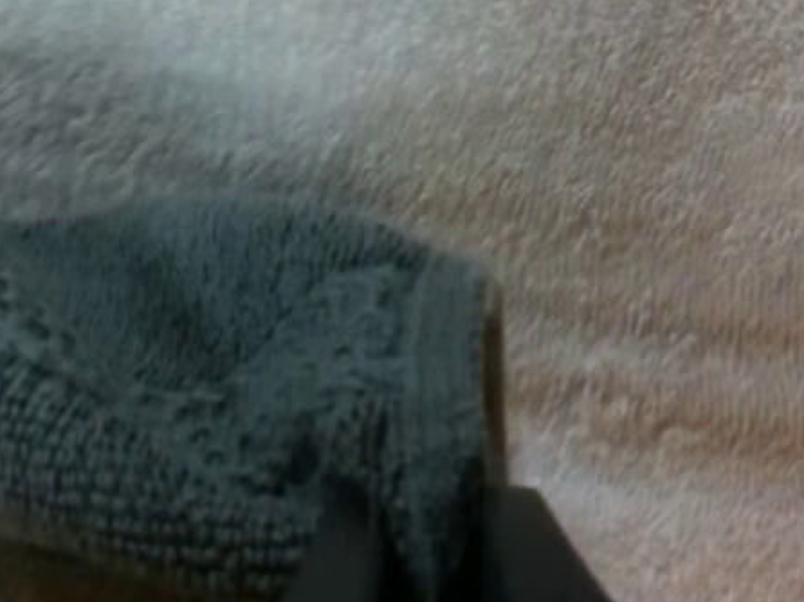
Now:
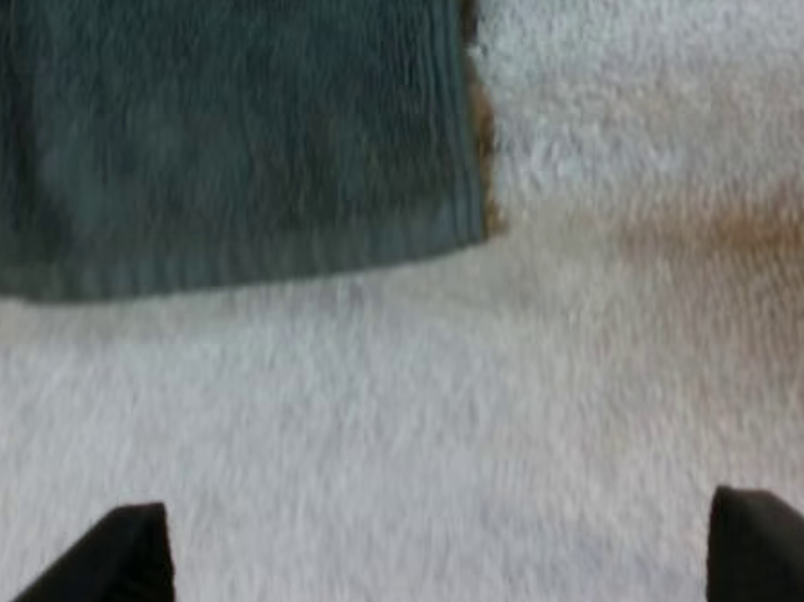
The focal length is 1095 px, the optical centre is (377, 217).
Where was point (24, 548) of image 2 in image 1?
out of view
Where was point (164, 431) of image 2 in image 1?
out of view
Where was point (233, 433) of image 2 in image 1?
out of view
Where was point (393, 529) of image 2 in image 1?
out of view
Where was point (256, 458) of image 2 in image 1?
out of view
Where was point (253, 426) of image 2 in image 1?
out of view
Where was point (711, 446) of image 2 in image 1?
out of view
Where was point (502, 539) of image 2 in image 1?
out of view
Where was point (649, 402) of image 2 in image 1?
out of view
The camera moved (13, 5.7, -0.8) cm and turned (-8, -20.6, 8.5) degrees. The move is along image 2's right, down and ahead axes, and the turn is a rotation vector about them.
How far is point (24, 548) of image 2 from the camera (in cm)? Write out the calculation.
In image 1: out of view, so can't triangulate
Depth ≈ 36.6 cm
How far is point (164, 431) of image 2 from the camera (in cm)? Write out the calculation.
In image 1: out of view, so can't triangulate
Depth ≈ 33.6 cm
